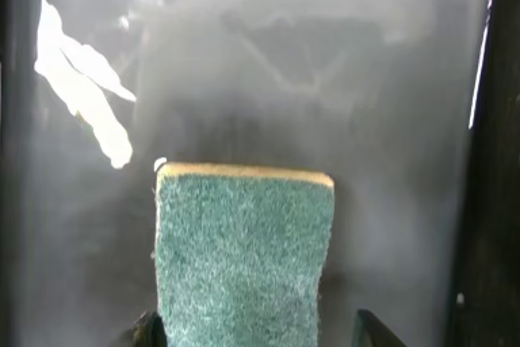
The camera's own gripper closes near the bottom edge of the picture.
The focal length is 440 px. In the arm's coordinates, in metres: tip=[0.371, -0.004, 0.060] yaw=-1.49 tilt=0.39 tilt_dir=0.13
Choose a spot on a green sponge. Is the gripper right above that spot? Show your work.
Green sponge: pixel (245, 217)
Spot straight below the gripper: (259, 280)
Gap right in the picture ≈ -0.004 m
Gap up in the picture ≈ 0.019 m
Picture right, in the arm's axes = (cos(yaw), sin(yaw)) = (cos(-1.49), sin(-1.49)) = (0.081, -0.997)
Picture up, in the arm's axes = (-sin(yaw), cos(yaw)) = (0.997, 0.081)
Move = gap right * picture right + gap up * picture up = -0.004 * (0.081, -0.997) + 0.019 * (0.997, 0.081) = (0.019, 0.006) m
Goal = tip + move = (0.371, -0.004) + (0.019, 0.006) = (0.390, 0.002) m
Length of the move = sqrt(0.019^2 + 0.006^2) = 0.01992 m
Lined up (within 0.02 m)? 0.01992 < 0.02, so yes
